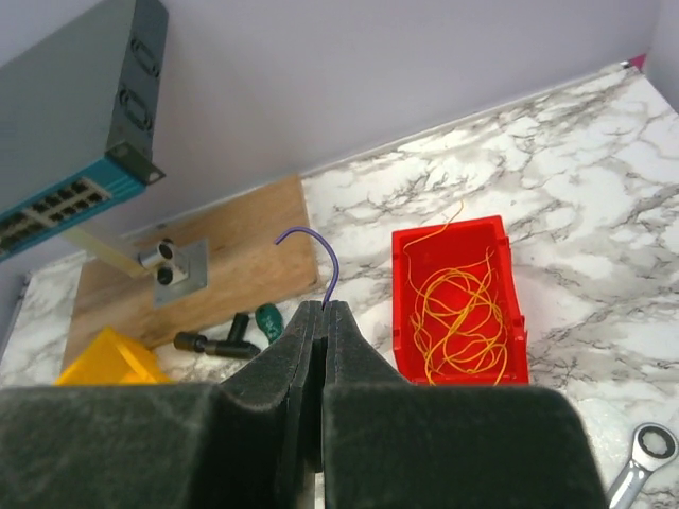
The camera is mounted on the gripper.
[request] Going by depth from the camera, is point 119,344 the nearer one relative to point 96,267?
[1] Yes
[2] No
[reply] [1]
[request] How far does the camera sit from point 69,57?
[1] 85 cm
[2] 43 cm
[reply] [2]
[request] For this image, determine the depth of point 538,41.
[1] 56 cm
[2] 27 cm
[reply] [1]
